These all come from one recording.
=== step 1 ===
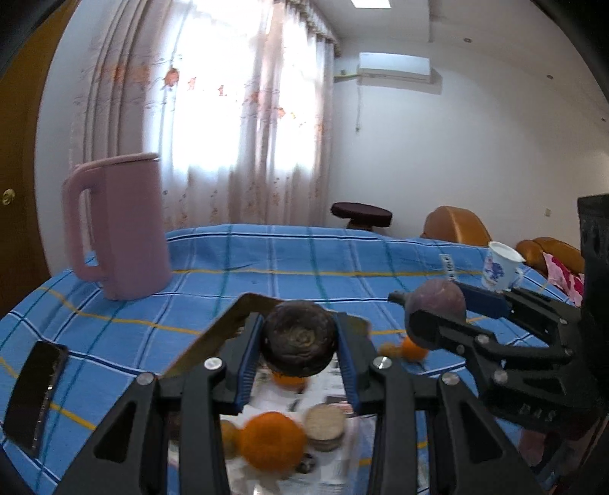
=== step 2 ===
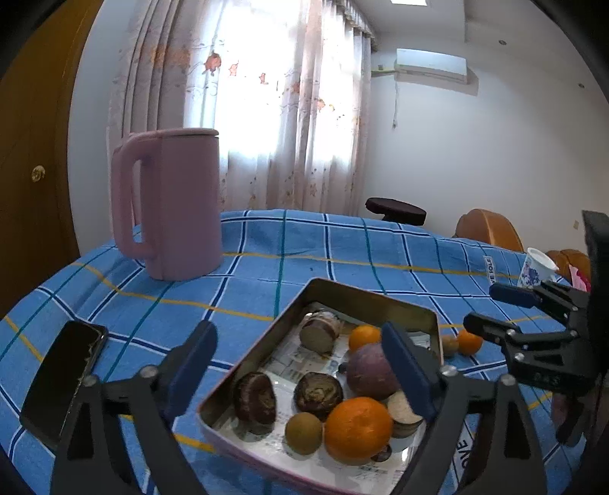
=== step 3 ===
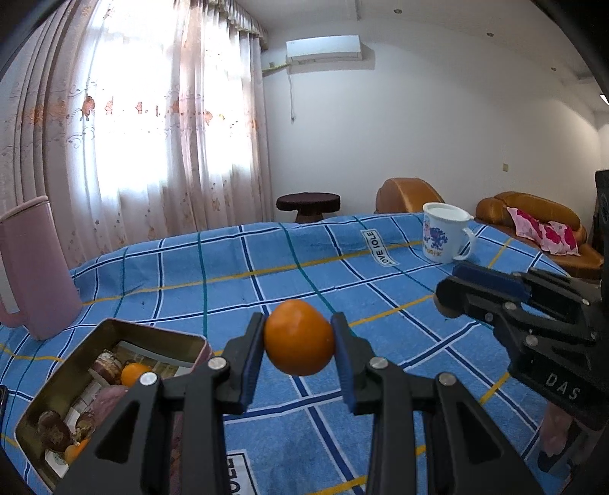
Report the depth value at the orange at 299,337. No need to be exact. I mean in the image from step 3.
Around 10 cm
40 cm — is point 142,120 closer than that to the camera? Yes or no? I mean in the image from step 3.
No
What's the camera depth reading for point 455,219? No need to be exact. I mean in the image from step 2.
Around 206 cm
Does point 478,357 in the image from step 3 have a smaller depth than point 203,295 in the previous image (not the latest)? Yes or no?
Yes
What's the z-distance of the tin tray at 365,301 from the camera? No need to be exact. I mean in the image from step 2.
Around 25 cm
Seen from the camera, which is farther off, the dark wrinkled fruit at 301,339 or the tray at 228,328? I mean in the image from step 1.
The tray
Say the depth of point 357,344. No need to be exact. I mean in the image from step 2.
Around 20 cm
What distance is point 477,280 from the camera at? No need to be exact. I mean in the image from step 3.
Around 12 cm
